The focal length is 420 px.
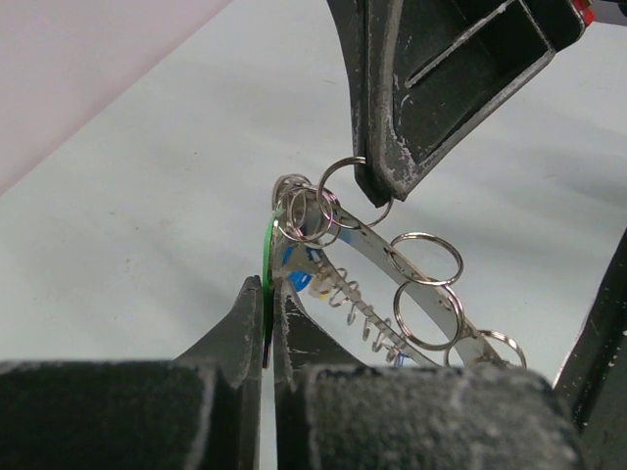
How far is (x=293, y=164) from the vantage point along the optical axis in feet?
1.749

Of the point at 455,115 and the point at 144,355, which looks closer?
the point at 455,115

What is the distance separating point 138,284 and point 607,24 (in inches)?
27.09

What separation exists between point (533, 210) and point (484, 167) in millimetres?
71

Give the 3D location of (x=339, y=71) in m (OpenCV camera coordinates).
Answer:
(0.036, -0.239, 0.622)

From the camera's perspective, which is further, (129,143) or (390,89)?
(129,143)

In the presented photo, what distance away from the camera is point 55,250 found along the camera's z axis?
0.511m

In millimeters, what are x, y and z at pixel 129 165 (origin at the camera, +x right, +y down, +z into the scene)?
(-261, -98, 576)

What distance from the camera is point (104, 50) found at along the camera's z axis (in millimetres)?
625

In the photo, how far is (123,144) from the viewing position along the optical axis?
1.977ft

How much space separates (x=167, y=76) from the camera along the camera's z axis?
2.230 ft

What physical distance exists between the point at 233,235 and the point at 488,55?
37.2 cm

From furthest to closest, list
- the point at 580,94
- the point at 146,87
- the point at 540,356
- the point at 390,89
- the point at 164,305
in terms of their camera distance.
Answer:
the point at 146,87 > the point at 580,94 > the point at 164,305 > the point at 540,356 > the point at 390,89

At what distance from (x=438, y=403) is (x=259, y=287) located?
102 millimetres

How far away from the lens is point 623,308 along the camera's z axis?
39.2 cm

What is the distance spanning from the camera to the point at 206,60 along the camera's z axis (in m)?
0.689

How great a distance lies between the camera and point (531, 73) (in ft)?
0.497
